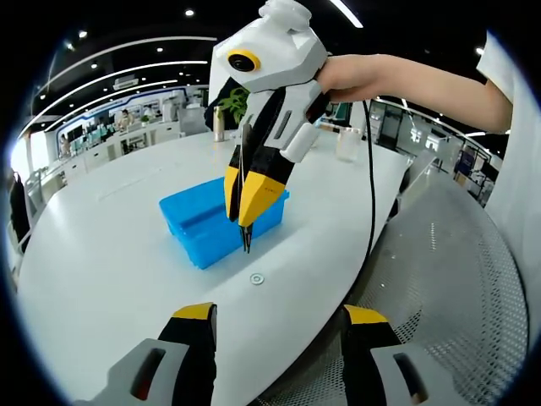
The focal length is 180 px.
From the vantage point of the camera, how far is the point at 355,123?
4.156 m

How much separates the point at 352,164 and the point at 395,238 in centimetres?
45.5

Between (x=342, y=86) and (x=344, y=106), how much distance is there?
201.0cm

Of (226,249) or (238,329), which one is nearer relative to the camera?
(238,329)

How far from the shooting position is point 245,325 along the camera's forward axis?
156 millimetres

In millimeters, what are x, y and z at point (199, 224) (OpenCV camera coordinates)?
(-132, 9, 271)

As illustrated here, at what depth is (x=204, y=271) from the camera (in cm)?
20.5

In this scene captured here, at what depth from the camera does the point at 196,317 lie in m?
0.082

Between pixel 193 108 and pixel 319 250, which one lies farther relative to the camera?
pixel 193 108

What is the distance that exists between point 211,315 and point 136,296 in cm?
15.8

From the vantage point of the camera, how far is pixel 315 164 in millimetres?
581

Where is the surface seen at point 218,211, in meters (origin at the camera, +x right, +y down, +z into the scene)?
(-0.108, -0.014, 0.303)

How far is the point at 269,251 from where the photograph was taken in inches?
9.64

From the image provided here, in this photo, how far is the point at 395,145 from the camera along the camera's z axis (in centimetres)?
395.2

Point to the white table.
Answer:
[102, 255]

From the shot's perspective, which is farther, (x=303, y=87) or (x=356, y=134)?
(x=356, y=134)

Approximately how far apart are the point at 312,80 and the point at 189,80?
17.569 ft

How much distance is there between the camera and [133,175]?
0.440 metres

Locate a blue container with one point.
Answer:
[221,218]
